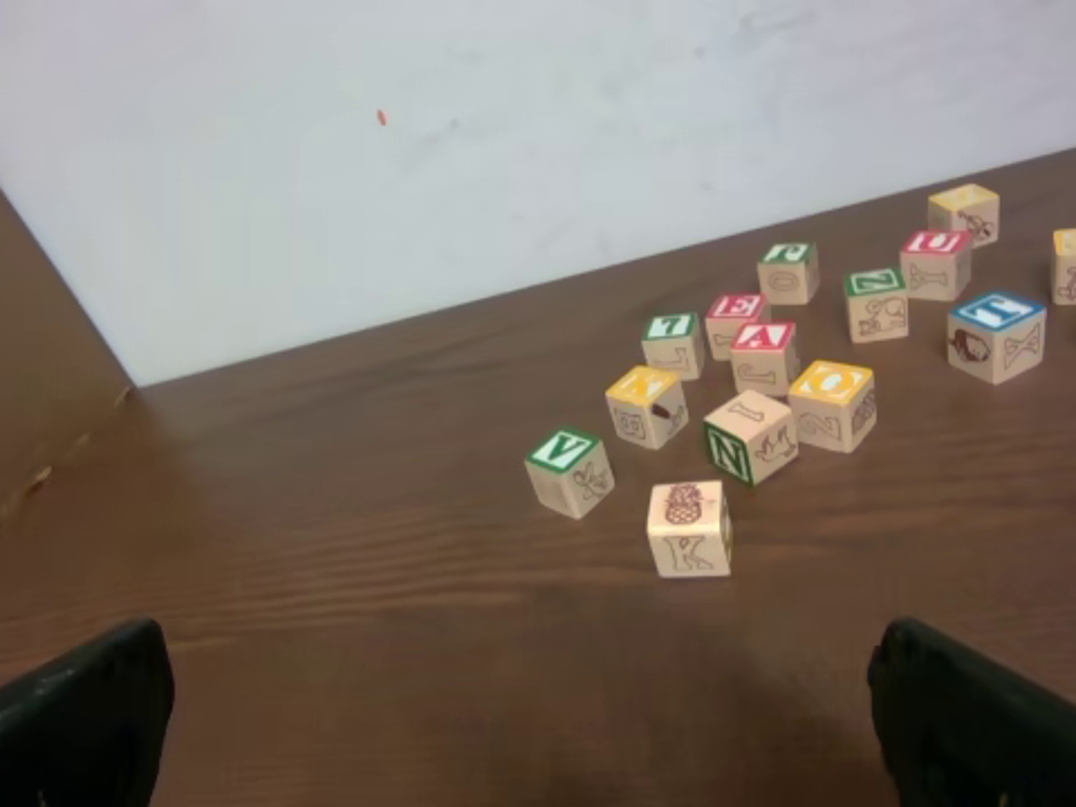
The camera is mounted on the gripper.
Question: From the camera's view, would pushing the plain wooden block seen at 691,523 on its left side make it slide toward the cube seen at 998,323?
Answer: yes

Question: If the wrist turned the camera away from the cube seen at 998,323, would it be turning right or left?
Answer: left

